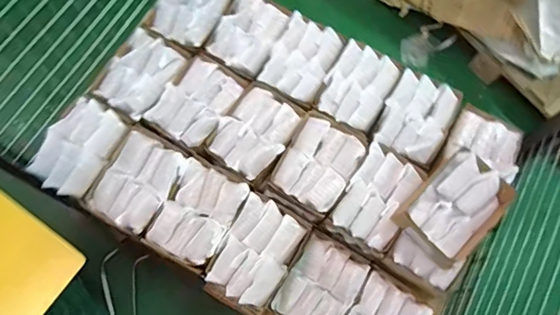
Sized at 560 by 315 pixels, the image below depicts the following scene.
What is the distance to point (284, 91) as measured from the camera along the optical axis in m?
1.089

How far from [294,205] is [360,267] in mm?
203

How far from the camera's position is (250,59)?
3.675 feet

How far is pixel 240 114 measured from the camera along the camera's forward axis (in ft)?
3.580

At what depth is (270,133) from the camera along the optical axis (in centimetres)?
107.8

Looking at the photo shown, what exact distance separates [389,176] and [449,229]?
16.6 cm

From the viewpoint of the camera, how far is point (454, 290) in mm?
1086

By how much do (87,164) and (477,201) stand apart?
2.710ft

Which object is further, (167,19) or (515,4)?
(515,4)

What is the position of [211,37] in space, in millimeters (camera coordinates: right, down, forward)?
(-167, -293, 1147)

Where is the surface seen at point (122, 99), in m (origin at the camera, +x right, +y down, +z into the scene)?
(-0.359, -0.131, 1.071)

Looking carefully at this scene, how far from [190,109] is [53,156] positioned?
0.319 meters

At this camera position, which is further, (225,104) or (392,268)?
(225,104)

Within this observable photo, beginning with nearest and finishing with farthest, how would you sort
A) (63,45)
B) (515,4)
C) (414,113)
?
(63,45) < (414,113) < (515,4)

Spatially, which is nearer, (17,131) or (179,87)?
(17,131)

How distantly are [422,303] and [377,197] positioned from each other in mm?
267

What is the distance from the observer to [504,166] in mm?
1050

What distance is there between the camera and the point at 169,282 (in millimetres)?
1307

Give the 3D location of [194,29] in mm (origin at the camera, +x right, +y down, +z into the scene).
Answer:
(-210, -315, 1155)

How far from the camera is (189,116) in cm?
106.9

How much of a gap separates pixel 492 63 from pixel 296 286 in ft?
3.144

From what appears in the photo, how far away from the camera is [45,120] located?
1017 mm

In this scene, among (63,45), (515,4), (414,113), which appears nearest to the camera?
(63,45)
